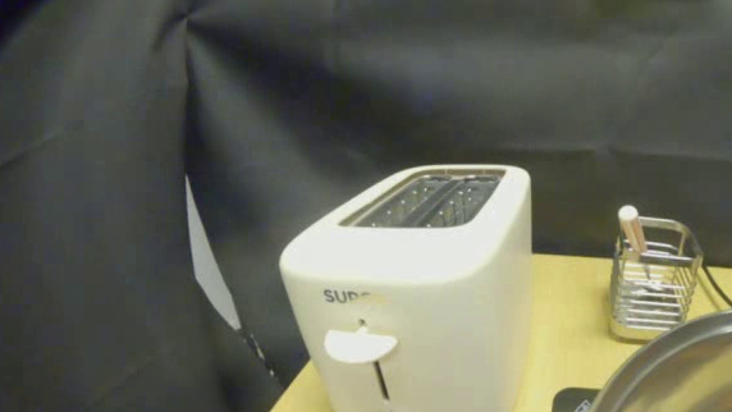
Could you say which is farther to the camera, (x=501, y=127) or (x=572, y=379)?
(x=501, y=127)

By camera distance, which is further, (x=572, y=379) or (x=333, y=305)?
(x=572, y=379)

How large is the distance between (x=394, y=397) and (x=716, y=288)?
0.42 metres

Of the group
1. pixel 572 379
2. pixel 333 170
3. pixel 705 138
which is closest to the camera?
pixel 572 379

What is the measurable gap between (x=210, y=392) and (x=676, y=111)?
2.725ft

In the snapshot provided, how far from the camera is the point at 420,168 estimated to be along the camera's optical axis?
37.8cm

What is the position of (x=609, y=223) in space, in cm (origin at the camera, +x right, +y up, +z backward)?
(31.8, -1.5, -47.3)

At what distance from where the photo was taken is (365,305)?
0.639 ft

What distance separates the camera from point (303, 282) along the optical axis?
0.21 m

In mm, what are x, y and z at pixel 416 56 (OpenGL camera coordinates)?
(48, 224, -508)

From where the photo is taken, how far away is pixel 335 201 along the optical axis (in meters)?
0.61

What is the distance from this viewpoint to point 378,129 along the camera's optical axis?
0.56 metres

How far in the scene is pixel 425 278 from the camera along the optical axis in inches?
7.15

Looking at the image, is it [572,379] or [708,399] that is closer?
[708,399]

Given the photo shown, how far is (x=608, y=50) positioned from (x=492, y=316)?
1.408 feet

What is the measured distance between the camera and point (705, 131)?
0.39 meters

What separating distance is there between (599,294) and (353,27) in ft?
1.68

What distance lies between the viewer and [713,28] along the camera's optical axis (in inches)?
13.60

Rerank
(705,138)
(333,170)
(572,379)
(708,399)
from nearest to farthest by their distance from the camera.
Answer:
(708,399)
(572,379)
(705,138)
(333,170)

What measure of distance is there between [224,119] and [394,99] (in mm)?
275

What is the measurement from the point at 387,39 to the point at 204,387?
2.084ft

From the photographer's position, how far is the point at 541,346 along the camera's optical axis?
33.8 centimetres

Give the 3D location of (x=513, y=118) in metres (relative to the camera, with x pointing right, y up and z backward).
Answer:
(0.176, 0.132, -0.487)
